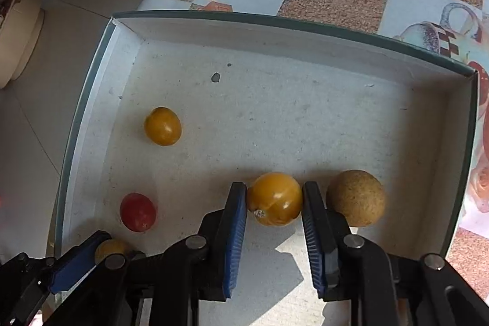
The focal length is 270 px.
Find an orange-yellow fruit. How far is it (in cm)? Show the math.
Pixel: (274, 198)
Edges: (274, 172), (274, 226)
Span in pixels = 226 − 172 = 54 px
Real span ≈ 2.4 cm
Distance from the camera = focal length × real span / span in pixels = 270 × 2.4 / 54 = 12.0 cm
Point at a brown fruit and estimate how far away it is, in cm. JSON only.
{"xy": [356, 198], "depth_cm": 10.3}
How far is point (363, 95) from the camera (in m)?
0.14
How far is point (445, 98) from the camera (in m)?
0.12
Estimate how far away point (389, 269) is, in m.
0.06
